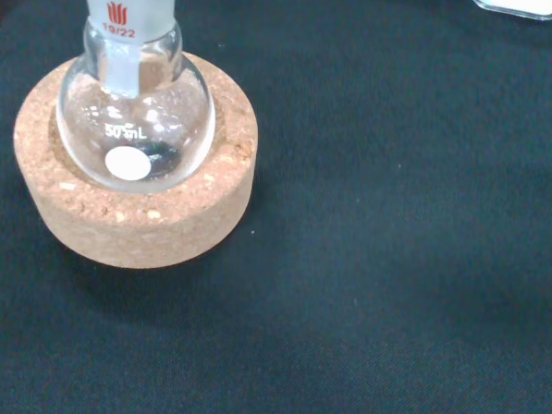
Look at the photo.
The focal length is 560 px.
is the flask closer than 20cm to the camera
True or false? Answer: True
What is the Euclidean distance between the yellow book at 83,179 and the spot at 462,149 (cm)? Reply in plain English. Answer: I can't tell, because I don't see any yellow book.
